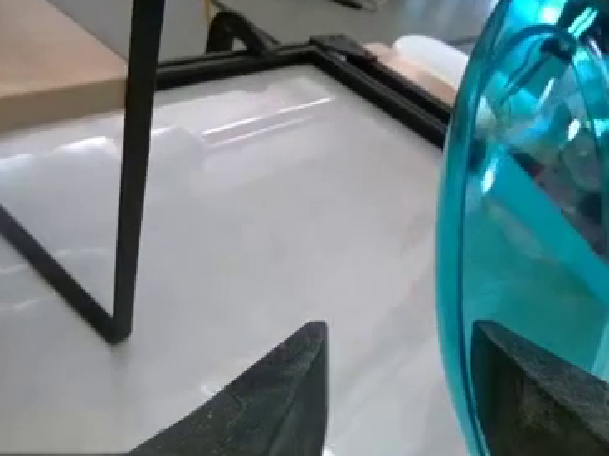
Depth reading at pixel (148, 20)? In mm, please. Number only.
179
Depth reading at pixel (68, 332)? In mm, please. Number only.
284
Depth reading at pixel (274, 108)? In mm, please. Number only.
535
Depth reading at pixel (377, 380)? In mm, please. Number only.
310
Depth reading at pixel (73, 388)? In mm, please. Number only.
261
Depth reading at pixel (50, 57)? In mm, please. Number only.
184
